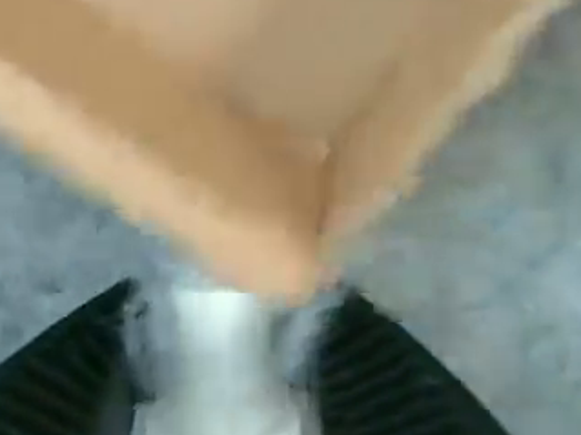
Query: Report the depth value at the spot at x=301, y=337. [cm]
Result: 11.8 centimeters.
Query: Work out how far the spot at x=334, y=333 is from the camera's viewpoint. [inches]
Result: Estimated at 4.6 inches.
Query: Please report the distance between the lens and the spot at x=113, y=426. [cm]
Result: Roughly 10.9 centimeters from the viewpoint.
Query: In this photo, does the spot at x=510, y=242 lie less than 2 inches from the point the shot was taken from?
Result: nope
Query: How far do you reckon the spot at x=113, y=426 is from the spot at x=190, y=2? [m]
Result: About 0.058 meters, straight-line.
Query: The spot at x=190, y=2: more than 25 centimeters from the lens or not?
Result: nope
